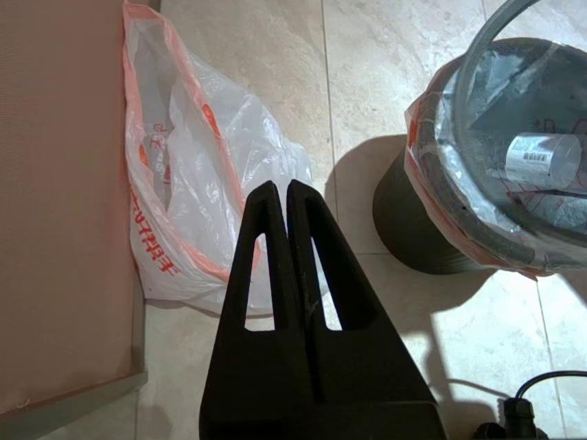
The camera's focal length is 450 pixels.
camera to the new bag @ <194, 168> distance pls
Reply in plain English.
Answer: The distance from the camera to the new bag @ <194, 168> comes out to 566mm.
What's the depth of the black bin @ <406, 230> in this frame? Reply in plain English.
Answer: The camera sees the black bin @ <406, 230> at a depth of 639mm.
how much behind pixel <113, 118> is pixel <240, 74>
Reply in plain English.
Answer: Taking pixel <113, 118> as the reference, pixel <240, 74> is farther away by 340mm.
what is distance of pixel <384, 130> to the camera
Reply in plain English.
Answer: The distance from the camera to pixel <384, 130> is 811mm.
